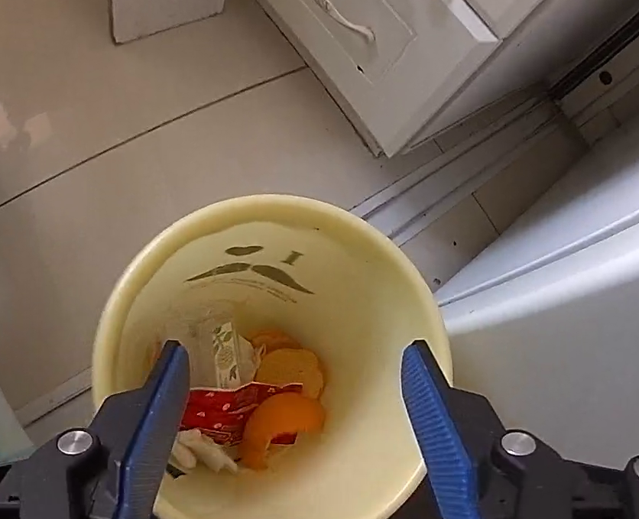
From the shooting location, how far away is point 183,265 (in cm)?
30.6

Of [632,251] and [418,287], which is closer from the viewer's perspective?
[632,251]

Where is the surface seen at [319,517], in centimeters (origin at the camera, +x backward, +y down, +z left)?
(-27.4, 16.8, -0.2)

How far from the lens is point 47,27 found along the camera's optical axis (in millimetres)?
528

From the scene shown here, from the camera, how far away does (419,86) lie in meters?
0.440

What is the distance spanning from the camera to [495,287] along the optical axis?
370mm

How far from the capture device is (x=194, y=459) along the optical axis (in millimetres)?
384

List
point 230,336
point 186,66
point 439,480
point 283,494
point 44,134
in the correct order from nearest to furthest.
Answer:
point 439,480
point 283,494
point 230,336
point 44,134
point 186,66

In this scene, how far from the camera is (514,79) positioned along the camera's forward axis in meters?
0.553

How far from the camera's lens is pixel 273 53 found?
635 millimetres

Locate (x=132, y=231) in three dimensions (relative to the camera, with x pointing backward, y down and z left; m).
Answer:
(-0.505, -0.030, 0.211)

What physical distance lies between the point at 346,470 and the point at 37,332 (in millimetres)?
350

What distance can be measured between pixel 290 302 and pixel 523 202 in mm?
478

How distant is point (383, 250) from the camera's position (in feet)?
0.979

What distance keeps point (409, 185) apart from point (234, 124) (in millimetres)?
254

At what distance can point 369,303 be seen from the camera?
35.0 centimetres

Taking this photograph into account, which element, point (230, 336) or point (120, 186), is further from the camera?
point (120, 186)

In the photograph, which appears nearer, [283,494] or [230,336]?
[283,494]

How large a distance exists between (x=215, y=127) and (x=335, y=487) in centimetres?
44.7

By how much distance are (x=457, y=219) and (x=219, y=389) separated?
1.411ft

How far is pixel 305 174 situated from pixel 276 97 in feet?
0.394

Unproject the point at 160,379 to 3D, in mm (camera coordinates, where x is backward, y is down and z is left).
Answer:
(-97, 27, 34)

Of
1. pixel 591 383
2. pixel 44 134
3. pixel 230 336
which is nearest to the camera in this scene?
pixel 591 383
